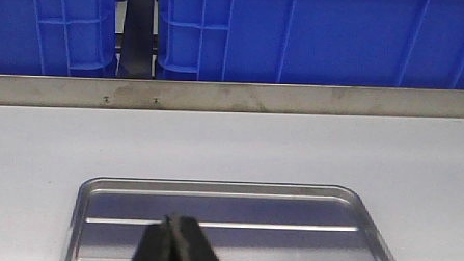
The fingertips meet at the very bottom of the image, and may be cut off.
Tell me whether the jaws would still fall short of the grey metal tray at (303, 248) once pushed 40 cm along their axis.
No
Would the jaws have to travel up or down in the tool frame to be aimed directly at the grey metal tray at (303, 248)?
Down
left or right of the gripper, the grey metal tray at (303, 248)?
Right
